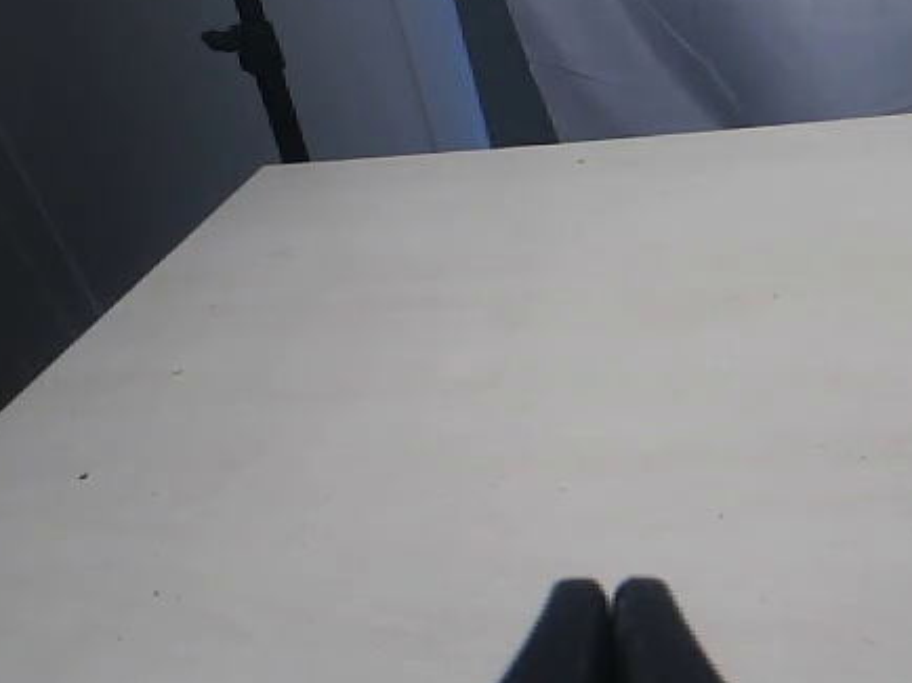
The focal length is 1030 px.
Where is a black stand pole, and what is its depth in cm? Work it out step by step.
Pixel: (253, 38)
Opposite edges: (222, 52), (276, 34)
Span in the image = sqrt((276 - 222)**2 + (52 - 34)**2) = 57 px
True span ~ 4.2 cm
Depth = focal length * true span / span in the image = 1030 * 4.2 / 57 = 75.9 cm
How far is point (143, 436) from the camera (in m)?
0.483
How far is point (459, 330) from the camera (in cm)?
51.7
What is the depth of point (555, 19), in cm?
93.1
